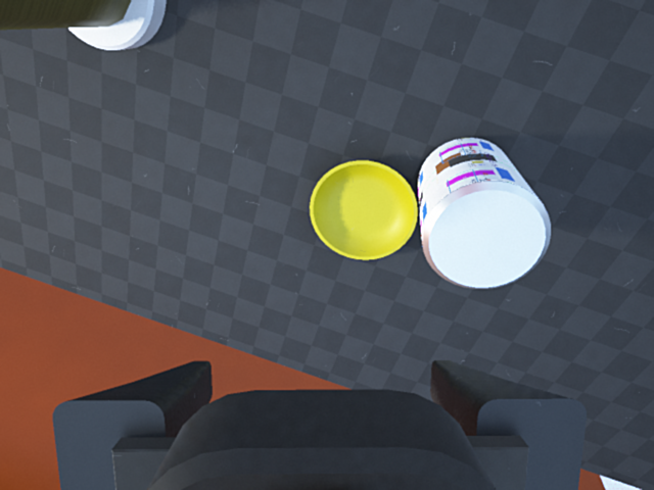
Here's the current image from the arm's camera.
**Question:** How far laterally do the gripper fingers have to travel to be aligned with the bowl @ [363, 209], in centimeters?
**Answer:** 3.7 centimeters to the right

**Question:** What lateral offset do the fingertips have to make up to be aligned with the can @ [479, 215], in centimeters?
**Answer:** 9.2 centimeters to the right

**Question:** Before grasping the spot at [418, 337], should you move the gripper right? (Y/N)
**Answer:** Y

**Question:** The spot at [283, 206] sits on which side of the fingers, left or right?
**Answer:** left

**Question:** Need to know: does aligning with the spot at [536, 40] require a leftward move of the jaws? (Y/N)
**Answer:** N

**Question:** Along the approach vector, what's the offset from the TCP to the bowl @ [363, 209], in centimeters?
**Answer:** 20.8 centimeters

